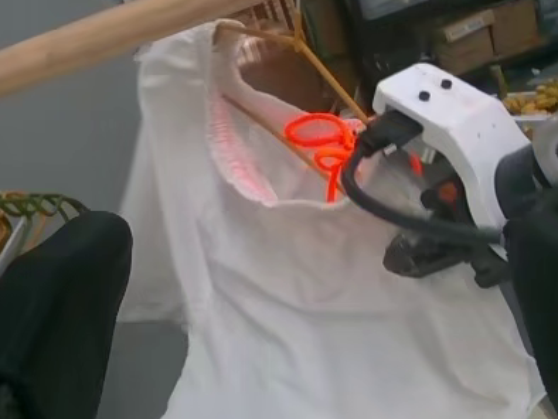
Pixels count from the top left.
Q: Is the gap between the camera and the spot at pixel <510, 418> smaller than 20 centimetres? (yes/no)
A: no
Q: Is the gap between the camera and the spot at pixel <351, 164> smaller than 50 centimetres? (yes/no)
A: yes
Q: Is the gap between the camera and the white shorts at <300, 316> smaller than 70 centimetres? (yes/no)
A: yes
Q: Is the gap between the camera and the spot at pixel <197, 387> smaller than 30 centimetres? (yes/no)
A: no
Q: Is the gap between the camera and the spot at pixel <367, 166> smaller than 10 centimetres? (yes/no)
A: no
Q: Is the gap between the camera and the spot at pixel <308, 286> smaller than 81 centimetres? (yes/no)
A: yes
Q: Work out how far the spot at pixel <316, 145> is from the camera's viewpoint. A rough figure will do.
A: 40 centimetres
